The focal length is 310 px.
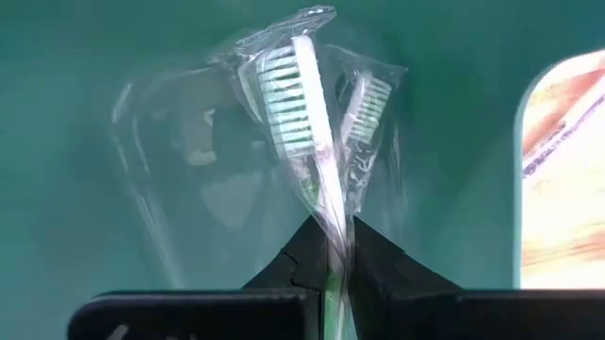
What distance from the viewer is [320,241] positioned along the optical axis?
8.2cm

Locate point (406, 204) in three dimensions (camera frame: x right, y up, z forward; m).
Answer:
(0.060, -0.019, 0.181)

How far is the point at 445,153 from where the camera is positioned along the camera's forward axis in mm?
174

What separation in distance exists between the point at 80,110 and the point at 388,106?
160mm

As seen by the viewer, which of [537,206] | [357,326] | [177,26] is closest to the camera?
[357,326]

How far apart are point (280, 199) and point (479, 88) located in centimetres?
12.4

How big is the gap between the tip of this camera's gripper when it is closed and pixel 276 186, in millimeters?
68

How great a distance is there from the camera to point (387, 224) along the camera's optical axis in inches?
7.25

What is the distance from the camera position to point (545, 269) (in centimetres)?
20.2

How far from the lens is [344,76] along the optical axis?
15.2 centimetres

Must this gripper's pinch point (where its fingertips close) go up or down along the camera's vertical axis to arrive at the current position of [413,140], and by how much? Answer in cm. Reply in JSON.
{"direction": "up", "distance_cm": 3.7}

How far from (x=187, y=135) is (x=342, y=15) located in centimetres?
9.8

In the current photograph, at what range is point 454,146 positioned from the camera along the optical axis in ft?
0.567

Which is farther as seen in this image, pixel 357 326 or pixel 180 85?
pixel 180 85

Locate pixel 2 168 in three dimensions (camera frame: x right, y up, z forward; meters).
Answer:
(-0.164, 0.002, 0.164)

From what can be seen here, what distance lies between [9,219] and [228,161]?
132 mm

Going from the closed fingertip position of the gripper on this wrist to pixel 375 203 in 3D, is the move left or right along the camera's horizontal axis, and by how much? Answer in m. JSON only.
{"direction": "right", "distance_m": 0.032}

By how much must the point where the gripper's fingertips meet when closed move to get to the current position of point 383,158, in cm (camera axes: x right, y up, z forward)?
(3.4, 2.7, 6.4)

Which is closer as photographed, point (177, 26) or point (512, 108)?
point (177, 26)

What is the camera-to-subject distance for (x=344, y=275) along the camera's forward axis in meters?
0.090

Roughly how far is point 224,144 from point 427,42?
117mm

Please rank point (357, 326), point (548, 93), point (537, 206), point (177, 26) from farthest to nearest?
point (537, 206) > point (548, 93) > point (177, 26) > point (357, 326)

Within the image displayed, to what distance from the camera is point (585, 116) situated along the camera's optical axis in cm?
16.8

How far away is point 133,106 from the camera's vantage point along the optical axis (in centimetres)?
15.6

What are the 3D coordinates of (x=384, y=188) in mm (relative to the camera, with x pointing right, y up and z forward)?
(46, -9, 179)

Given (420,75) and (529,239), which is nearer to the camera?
(420,75)

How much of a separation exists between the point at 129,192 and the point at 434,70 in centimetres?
17.9
